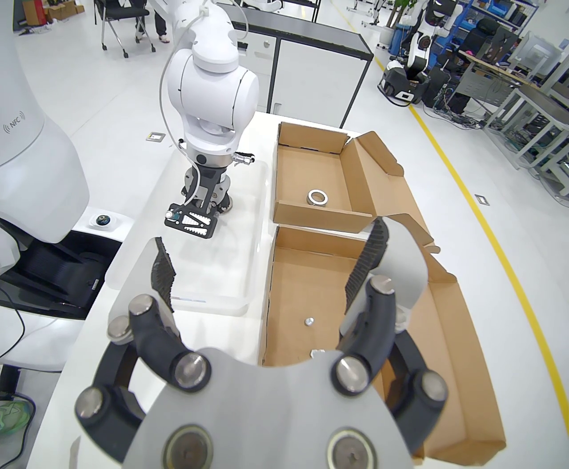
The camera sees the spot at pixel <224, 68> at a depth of 23.9 cm.
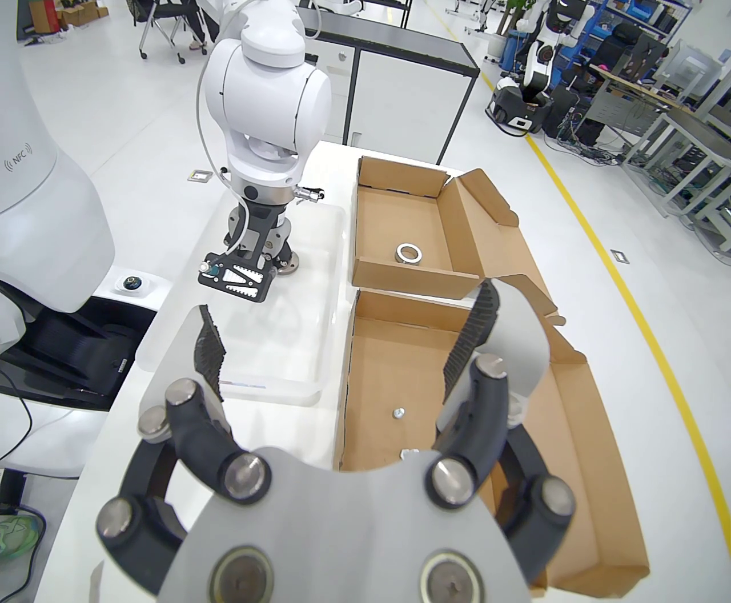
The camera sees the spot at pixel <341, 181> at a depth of 65.9 cm.
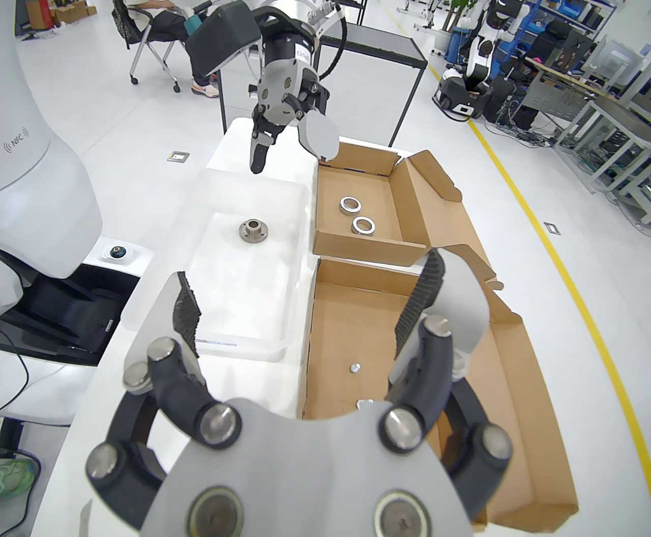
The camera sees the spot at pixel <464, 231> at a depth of 65.5 cm.
